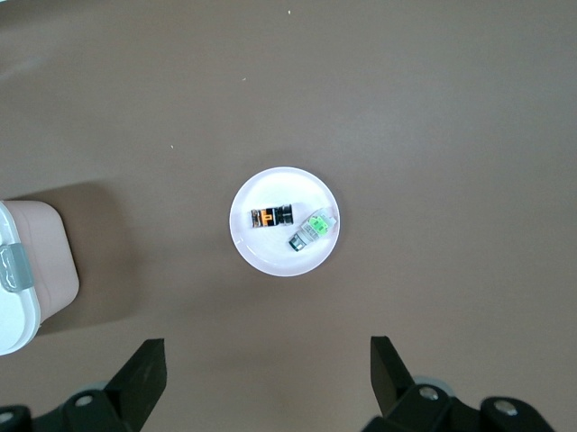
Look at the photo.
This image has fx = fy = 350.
distance camera point <44, 280>
20.8 inches
I'm checking: the plate at <271, 262> further than 49 inches from the camera? Reply YES or NO.
NO
Which has the larger distance to the camera, point <396, 418> or point <108, 90>?
Point <108, 90>
what depth is the switch at <273, 215> at
22.6 inches
what's the real distance the plate at <271, 262> to the switch at <273, 215>
3.3 inches
what is distance of point <132, 232> to the camera
24.3 inches
How far into the scene is point <355, 22>, counting from the camera?
21.8 inches
